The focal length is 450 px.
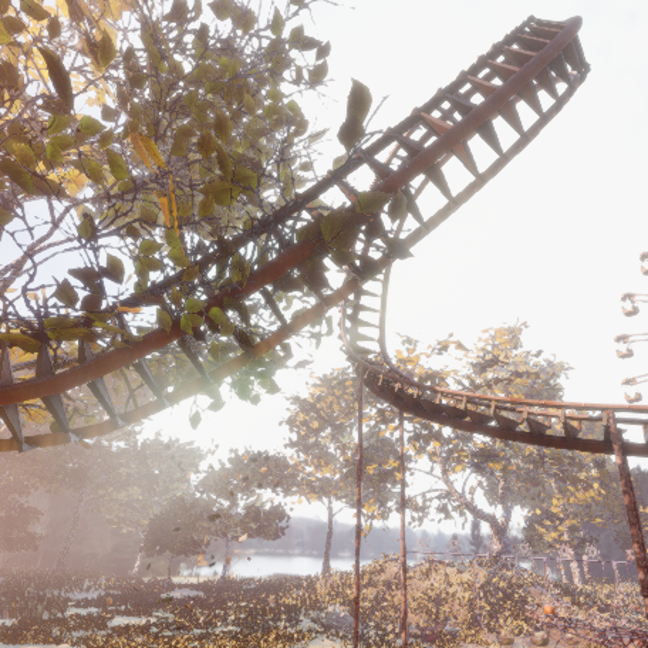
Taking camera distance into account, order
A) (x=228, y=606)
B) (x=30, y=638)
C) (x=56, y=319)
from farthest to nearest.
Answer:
(x=228, y=606) → (x=30, y=638) → (x=56, y=319)

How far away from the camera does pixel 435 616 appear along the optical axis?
1599 inches

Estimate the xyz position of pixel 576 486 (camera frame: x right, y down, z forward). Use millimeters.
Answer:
(29190, 18866, 51205)

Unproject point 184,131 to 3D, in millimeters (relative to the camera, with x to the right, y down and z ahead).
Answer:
(-2623, -3592, 8814)

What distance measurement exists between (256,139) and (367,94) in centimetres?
731

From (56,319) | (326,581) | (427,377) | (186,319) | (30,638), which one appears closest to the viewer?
(56,319)

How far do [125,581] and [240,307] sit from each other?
51.6 m

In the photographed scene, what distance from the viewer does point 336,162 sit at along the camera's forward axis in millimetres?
14431

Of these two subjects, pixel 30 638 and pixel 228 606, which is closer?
pixel 30 638

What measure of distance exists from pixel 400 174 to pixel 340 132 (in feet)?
8.10

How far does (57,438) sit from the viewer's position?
29.8 ft

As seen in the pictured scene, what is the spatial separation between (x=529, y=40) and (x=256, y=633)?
30.4 m

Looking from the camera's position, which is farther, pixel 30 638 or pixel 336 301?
pixel 30 638

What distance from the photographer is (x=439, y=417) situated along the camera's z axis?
15.2 meters

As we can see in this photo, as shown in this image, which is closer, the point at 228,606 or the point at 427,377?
the point at 228,606

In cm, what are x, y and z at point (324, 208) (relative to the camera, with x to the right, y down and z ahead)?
(2, -206, 831)

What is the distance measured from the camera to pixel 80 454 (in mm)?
51114

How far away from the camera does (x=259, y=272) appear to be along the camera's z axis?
8.50 m

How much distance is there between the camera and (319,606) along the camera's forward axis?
38.6m

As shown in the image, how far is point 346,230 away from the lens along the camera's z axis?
8.28m

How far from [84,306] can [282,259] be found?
3.53 meters

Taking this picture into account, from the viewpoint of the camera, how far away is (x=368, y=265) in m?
8.60

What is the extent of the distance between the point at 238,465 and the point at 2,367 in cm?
6384
